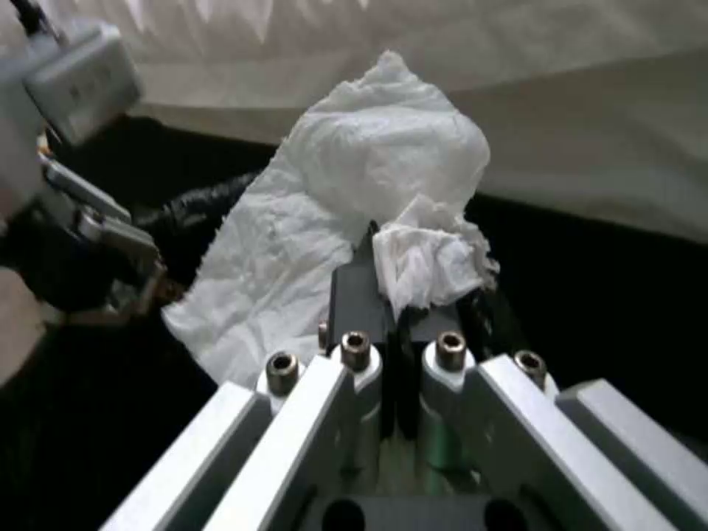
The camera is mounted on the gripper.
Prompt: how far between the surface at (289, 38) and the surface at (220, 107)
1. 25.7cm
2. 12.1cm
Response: 2

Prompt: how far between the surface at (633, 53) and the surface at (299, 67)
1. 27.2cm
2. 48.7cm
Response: 1

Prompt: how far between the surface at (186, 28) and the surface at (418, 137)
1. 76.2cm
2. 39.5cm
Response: 2

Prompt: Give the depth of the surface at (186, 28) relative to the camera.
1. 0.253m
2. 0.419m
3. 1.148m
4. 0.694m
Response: 2

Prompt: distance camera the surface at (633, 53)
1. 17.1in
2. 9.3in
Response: 2

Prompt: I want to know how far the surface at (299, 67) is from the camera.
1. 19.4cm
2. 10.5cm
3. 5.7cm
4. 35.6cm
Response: 4

